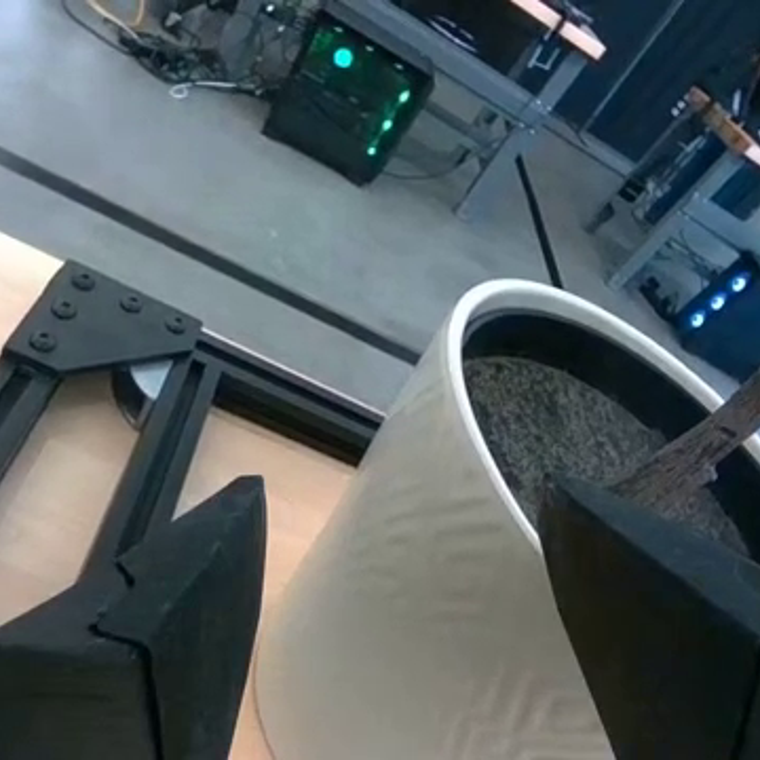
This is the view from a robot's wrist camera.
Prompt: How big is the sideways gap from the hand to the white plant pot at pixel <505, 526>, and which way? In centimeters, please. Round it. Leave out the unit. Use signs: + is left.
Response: -2

